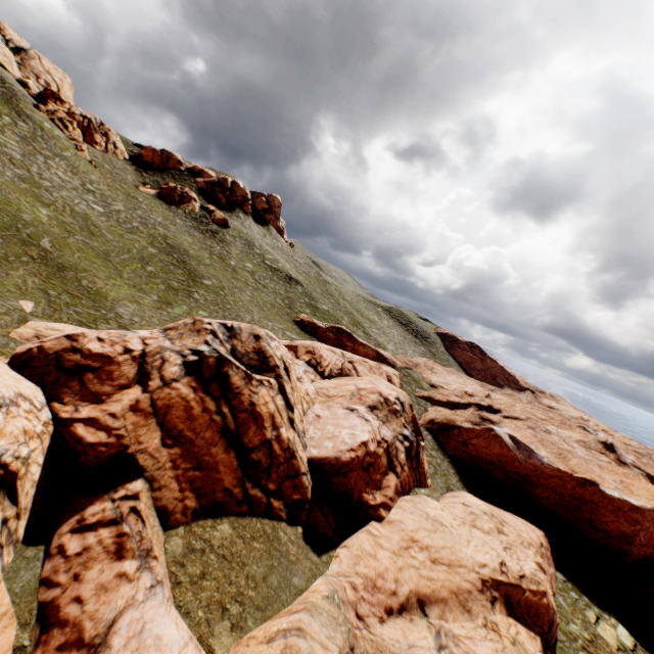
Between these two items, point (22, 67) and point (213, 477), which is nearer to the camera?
point (213, 477)

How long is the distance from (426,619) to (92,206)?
48043 mm

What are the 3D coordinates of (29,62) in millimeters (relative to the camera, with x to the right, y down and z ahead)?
(-61944, -54931, 68000)

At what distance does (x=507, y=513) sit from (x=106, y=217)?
174 feet

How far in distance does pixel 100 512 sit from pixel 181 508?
3.51 metres

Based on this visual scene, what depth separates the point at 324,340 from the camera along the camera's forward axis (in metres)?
46.9

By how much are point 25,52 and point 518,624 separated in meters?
116

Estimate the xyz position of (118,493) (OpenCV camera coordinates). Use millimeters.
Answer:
(-9047, 7189, 14156)

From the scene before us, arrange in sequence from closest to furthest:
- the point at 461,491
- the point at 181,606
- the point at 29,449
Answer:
the point at 29,449
the point at 181,606
the point at 461,491

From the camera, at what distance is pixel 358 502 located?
72.6ft

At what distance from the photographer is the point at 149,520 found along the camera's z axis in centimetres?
1426

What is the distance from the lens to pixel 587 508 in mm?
36000

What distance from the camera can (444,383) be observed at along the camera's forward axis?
5503 cm

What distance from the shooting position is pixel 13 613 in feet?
35.2

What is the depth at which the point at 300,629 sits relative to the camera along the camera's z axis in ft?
43.5

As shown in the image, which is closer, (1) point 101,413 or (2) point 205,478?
(1) point 101,413

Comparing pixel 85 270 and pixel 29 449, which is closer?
pixel 29 449

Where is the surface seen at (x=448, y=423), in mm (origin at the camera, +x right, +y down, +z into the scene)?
(14882, 11868, 40188)

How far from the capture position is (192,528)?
1591cm

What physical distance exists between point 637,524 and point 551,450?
32.7ft

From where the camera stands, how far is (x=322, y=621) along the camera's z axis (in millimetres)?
14047

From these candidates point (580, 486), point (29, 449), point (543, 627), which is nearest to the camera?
point (29, 449)

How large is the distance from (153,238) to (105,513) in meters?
35.3
